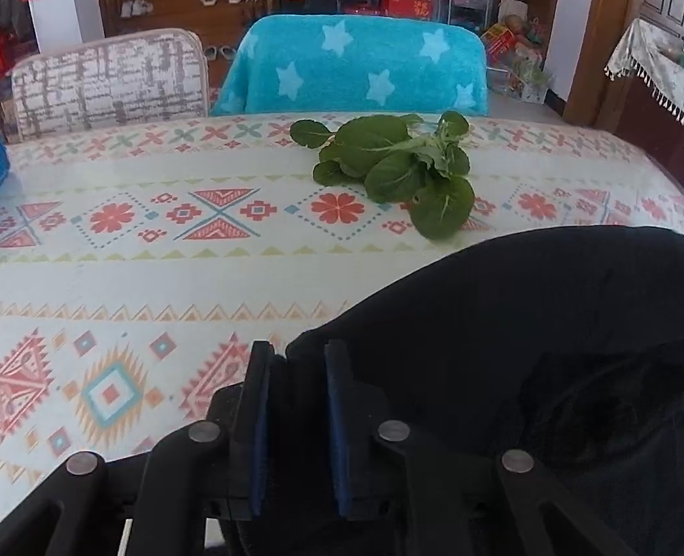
How far is the surface at [402, 246] from the surface at [424, 157], in cm? Answer in JSON. -> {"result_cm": 11.0}
Taking depth into account, what's the distance between the surface at [317, 220] and the surface at [145, 439], in cm? Answer in JSON. -> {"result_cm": 26.5}
Can you tell how far the surface at [402, 246] is from the camera, in cm? Answer in JSON. -> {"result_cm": 38.9}
The surface at [506, 84] is how far from the camera, in cm? Answer in JSON. -> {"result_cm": 276.2}
Which of the surface at [145, 439] or the surface at [317, 220] is the shorter distance from the camera? Answer in JSON. -> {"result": "surface at [145, 439]"}
Which one's nearer, the surface at [337, 5] or the surface at [424, 157]? Answer in JSON. -> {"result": "surface at [424, 157]"}
